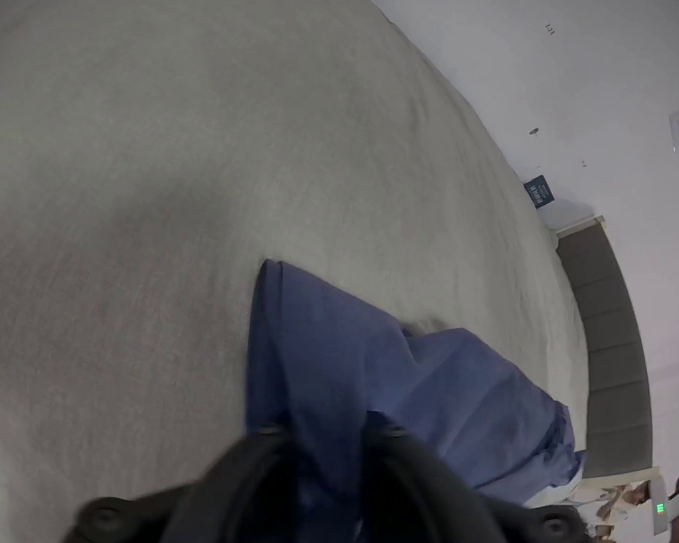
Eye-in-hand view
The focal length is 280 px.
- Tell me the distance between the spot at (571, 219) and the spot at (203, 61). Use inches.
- Approximately 64.8 inches.
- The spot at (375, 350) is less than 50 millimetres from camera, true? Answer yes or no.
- no
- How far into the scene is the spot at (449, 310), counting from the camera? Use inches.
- Approximately 8.2 inches.
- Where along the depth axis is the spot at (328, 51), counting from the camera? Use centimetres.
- Roughly 22.9 centimetres from the viewpoint.
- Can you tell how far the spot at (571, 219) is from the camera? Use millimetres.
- 1130 millimetres.
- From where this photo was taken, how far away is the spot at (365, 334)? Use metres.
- Roughly 0.124 metres from the viewpoint.
